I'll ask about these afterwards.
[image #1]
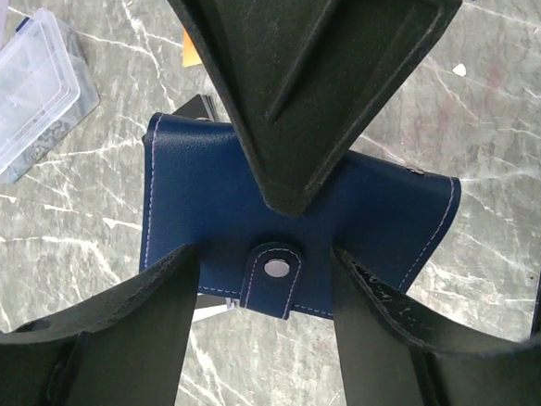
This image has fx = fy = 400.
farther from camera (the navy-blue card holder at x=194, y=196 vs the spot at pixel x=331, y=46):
The navy-blue card holder at x=194, y=196
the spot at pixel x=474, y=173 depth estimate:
11.6 inches
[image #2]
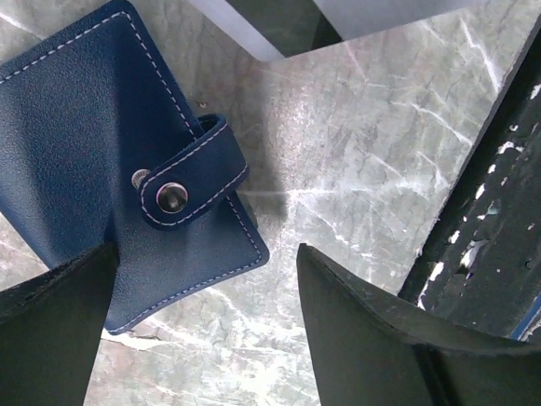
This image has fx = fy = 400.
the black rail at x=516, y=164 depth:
6.9 inches
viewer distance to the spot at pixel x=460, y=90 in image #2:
6.2 inches
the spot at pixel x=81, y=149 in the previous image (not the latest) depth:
19.5 inches
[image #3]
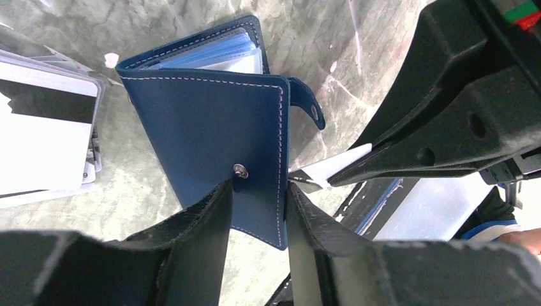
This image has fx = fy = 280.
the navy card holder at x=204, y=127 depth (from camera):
5.0 inches
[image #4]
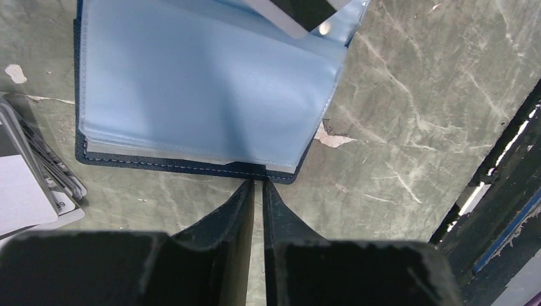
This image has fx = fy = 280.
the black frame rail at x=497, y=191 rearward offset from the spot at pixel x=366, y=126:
2.0 inches
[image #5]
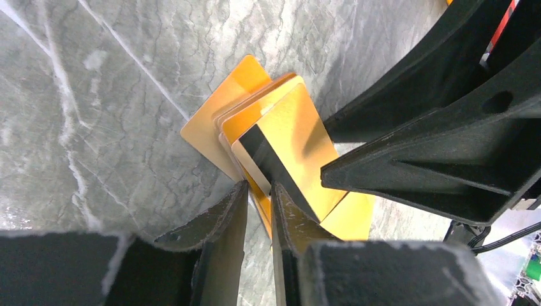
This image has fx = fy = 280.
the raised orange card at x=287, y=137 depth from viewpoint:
5.9 inches
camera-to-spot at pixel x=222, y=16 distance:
5.0 inches
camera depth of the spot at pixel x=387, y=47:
7.7 inches
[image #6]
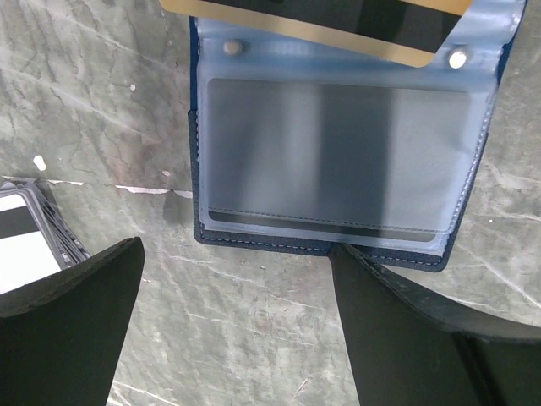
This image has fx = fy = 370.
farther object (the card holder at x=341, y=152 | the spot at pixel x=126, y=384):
The spot at pixel x=126, y=384
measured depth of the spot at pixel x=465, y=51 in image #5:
5.1 inches
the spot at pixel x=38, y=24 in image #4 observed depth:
3.8 inches
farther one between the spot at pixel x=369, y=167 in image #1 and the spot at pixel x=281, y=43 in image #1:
The spot at pixel x=369, y=167 in image #1
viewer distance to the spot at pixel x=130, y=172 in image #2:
5.1 inches
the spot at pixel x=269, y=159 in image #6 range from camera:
5.1 inches
